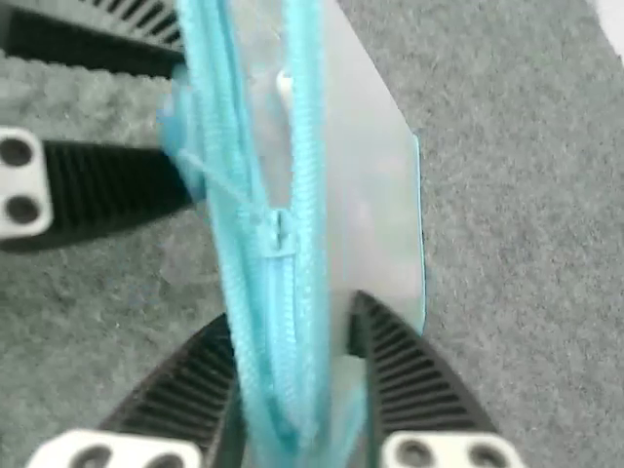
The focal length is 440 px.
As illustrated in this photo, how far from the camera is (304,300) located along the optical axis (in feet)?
0.339

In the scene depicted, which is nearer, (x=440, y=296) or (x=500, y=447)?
(x=500, y=447)

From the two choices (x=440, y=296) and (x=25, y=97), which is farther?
(x=440, y=296)

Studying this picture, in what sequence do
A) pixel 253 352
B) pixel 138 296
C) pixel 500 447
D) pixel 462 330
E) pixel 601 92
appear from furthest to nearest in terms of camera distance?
1. pixel 601 92
2. pixel 462 330
3. pixel 138 296
4. pixel 253 352
5. pixel 500 447

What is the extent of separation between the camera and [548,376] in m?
0.301

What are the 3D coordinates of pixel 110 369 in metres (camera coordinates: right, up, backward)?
(-0.108, -0.069, -0.227)

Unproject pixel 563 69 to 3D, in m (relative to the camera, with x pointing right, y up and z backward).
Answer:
(0.197, 0.134, -0.358)

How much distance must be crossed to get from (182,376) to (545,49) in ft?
1.248

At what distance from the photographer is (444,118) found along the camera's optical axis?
0.314 m

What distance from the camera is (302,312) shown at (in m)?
0.104

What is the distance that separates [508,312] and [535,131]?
0.143m

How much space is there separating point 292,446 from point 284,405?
1.0cm

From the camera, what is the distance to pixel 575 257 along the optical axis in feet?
1.076

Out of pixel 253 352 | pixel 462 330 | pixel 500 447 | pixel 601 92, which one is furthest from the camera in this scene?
pixel 601 92

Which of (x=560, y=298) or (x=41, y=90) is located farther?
(x=560, y=298)

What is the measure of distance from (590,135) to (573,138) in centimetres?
1.9

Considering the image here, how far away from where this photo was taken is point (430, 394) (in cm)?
9.0

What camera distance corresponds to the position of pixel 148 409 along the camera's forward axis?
0.083 m

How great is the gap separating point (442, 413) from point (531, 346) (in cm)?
25.2

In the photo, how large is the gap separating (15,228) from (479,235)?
278 millimetres

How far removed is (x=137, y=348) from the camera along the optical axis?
0.760 ft

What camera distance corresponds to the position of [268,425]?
100 millimetres

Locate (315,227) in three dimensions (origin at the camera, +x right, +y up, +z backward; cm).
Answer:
(-0.1, 0.2, -10.4)
